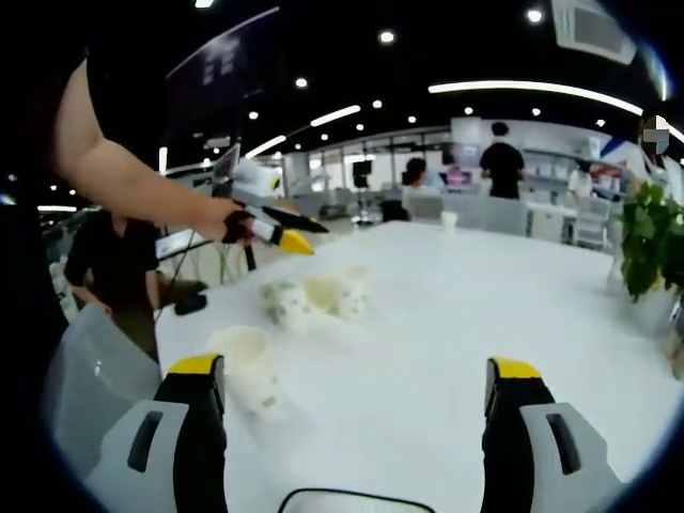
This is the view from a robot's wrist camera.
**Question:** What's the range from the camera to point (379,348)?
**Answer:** Roughly 32.0 centimeters.

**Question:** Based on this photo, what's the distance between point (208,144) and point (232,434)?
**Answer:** Roughly 632.3 centimeters.

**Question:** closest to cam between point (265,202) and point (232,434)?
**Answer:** Point (232,434).

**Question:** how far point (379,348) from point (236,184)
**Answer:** Roughly 34.1 centimeters.

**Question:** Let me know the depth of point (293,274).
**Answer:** Roughly 62.5 centimeters.

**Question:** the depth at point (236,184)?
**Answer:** Roughly 31.7 centimeters.

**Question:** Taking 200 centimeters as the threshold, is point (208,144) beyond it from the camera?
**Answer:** Yes.

